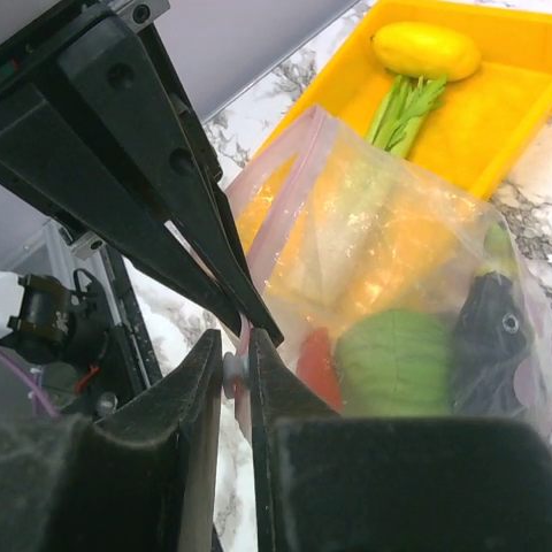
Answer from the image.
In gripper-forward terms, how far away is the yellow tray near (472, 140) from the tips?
33.3 centimetres forward.
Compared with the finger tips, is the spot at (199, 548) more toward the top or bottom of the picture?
The spot at (199, 548) is nearer the bottom of the picture than the finger tips.
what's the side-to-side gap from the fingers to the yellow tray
Around 23.7 centimetres right.
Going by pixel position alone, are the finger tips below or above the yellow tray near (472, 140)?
The finger tips appear below the yellow tray near (472, 140) in the frame.
